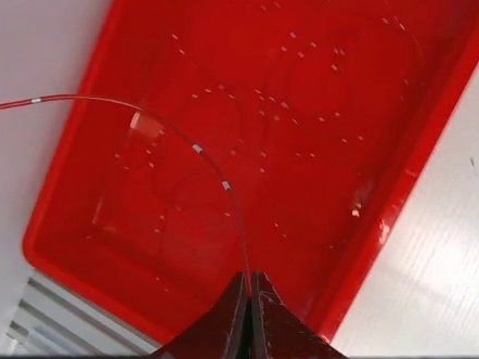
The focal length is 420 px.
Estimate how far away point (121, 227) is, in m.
0.455
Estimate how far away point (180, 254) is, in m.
0.438
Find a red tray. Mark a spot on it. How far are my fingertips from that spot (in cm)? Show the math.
Where the fingertips would meet: at (236, 284), depth ≈ 14.9 cm
Red tray: at (315, 78), depth ≈ 38.9 cm
Forward = object depth - fingertip depth = 38.9 - 14.9 = 24.0 cm
Right of the fingertips ≈ 7.1 cm
Down from the fingertips ≈ -16.3 cm
Straight-line distance = √(forward² + right² + down²) = √(24.0² + 7.1² + (-16.3)²) = 29.9 cm
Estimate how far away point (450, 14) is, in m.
0.353
